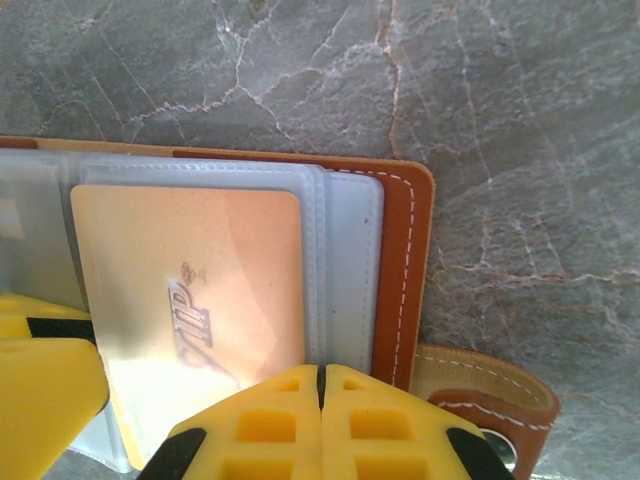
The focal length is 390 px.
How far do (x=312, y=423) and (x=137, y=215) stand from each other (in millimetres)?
58

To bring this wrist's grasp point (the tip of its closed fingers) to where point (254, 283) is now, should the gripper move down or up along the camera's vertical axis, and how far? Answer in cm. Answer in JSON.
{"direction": "up", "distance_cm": 2.5}

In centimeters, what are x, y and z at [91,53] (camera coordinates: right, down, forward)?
(-5.5, -4.4, 9.2)

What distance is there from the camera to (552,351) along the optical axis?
8.2 cm

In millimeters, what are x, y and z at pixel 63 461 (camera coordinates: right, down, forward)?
(-102, 88, 152)

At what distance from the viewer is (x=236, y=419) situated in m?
0.068

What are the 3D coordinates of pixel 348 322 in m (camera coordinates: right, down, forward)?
(0.006, 0.019, 0.088)

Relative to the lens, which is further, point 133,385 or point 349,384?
point 133,385

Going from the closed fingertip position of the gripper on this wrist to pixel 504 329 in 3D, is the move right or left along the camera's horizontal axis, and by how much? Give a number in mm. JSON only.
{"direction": "right", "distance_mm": 38}

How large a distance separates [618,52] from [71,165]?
0.370 feet

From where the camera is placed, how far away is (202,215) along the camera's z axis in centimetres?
8.4

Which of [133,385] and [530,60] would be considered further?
[133,385]

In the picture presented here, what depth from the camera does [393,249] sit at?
0.272 feet

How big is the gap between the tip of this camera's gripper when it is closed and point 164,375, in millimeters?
42

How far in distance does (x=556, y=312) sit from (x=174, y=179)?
0.084 meters

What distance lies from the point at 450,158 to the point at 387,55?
0.90 inches

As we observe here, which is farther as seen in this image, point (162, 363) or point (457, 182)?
point (162, 363)

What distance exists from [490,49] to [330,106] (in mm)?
31

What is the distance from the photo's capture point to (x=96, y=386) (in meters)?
0.089

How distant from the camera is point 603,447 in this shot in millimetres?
85

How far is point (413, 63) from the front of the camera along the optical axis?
73 mm

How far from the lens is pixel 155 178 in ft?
0.276

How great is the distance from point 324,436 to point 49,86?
106mm

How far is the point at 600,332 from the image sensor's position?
0.078 metres

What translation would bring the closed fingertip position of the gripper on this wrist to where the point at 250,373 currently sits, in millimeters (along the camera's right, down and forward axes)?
(-18, -2, 1)
